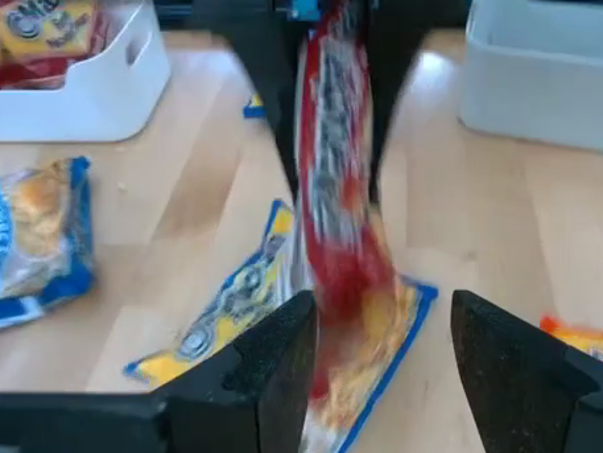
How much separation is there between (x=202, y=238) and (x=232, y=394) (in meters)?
0.273

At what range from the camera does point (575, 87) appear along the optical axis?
29.3cm

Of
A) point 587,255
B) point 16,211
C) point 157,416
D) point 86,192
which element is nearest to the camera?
point 157,416

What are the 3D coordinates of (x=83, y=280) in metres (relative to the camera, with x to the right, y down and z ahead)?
(-0.140, 0.035, 0.289)

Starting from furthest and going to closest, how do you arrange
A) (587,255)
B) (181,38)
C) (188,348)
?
1. (181,38)
2. (587,255)
3. (188,348)

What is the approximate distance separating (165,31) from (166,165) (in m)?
0.244

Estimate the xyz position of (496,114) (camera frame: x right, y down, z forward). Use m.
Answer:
(0.161, -0.093, 0.338)

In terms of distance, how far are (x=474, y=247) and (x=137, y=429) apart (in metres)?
0.286

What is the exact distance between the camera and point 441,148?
1.166 feet

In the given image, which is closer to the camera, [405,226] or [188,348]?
[188,348]

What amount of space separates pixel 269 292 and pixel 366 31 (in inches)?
6.04

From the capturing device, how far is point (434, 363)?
0.797 feet

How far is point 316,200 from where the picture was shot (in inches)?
4.77

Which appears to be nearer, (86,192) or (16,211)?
(16,211)

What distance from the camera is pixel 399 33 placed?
13.5cm

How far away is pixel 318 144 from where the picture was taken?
126 millimetres

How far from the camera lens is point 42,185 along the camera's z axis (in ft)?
1.094

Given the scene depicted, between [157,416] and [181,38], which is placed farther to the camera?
[181,38]

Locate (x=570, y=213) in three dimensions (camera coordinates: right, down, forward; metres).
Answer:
(0.200, -0.010, 0.298)

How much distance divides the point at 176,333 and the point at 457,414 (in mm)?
176

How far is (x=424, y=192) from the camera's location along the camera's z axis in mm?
327

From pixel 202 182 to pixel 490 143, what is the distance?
24.5cm

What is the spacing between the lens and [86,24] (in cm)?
38.0
